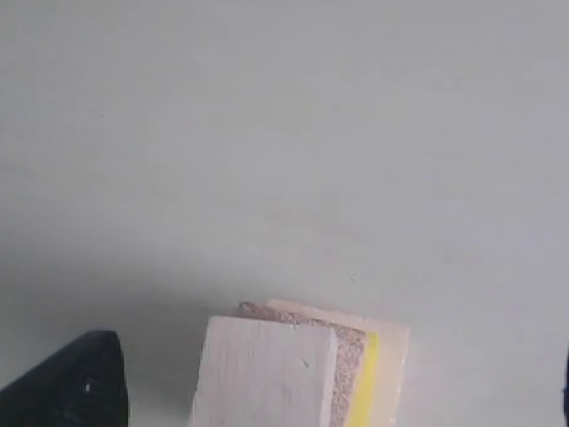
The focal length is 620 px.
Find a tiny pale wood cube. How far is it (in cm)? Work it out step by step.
Position in the image: (262, 397)
Edges: (198, 383), (331, 399)
Span in the image = sqrt((331 - 198)^2 + (399 - 383)^2) = 134 px
Physical span ≈ 4.1 cm
Depth = focal length * physical span / span in the image = 620 * 4.1 / 134 = 19.0 cm
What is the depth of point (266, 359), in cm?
19.1
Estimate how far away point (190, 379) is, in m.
0.417
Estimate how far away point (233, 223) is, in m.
0.446
